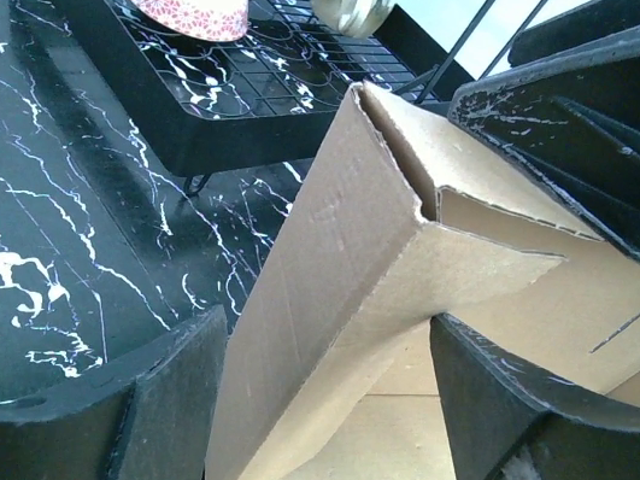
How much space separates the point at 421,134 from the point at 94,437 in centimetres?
10.5

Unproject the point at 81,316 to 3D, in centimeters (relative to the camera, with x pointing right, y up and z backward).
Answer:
(-12.5, -4.0, -24.8)

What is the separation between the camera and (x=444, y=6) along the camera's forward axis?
69.5 cm

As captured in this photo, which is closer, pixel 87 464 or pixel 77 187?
pixel 87 464

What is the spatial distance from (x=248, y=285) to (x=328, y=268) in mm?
179

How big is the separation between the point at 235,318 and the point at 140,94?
0.157 meters

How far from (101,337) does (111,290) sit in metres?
0.030

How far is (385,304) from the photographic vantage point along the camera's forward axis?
125 millimetres

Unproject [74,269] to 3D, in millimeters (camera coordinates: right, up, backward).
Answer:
(-136, -17, -263)

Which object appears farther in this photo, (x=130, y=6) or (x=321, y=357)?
(x=130, y=6)

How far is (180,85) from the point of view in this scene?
0.418m

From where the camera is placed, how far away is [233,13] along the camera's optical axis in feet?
1.434

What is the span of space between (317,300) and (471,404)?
57mm

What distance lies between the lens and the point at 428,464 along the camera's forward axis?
0.278 m

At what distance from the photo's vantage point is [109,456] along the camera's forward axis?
0.069 meters

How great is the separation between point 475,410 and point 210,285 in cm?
22.4

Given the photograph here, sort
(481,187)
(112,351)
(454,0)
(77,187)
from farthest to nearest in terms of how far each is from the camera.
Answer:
(454,0) → (77,187) → (112,351) → (481,187)

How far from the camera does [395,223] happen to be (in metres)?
0.110

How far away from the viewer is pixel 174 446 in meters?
0.093

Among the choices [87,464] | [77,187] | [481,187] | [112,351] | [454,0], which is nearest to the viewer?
[87,464]

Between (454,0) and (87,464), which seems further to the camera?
(454,0)

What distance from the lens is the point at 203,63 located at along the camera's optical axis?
1.494ft

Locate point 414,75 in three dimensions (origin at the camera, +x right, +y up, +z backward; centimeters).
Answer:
(12.2, 21.3, -61.6)
